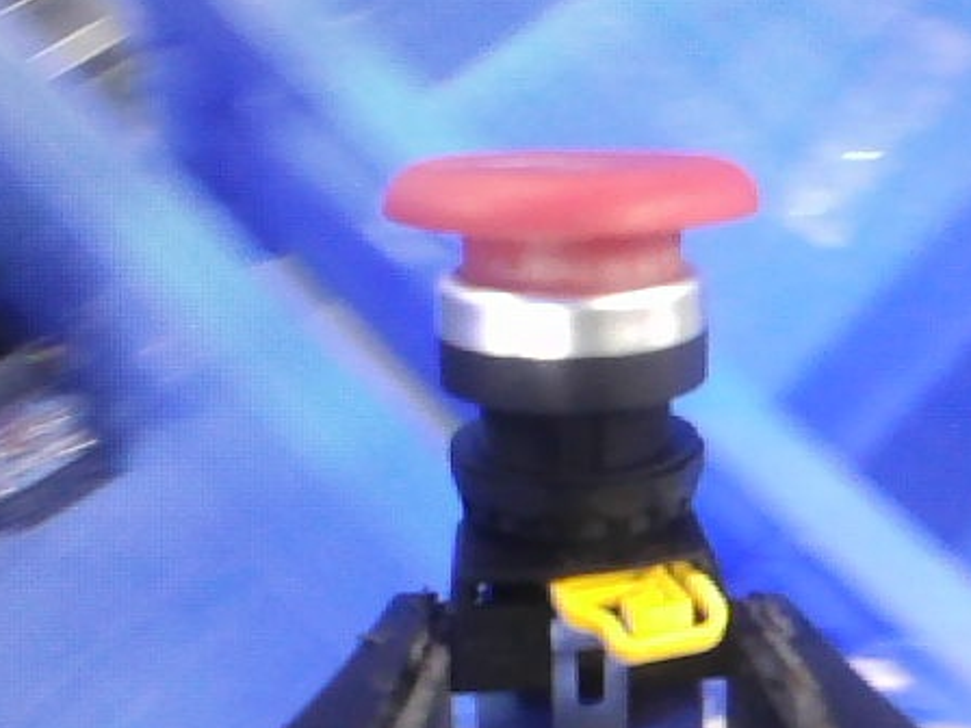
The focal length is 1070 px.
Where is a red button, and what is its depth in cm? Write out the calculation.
Position in the image: (553, 222)
Endpoints: (408, 224), (705, 224)
Size in pixels = 705 - 408 = 297 px
Real size ~ 3.0 cm
Distance = focal length * real size / size in pixels = 1070 * 3.0 / 297 = 10.8 cm
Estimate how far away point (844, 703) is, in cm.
9.2
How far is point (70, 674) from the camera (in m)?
0.296
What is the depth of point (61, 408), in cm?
30.6
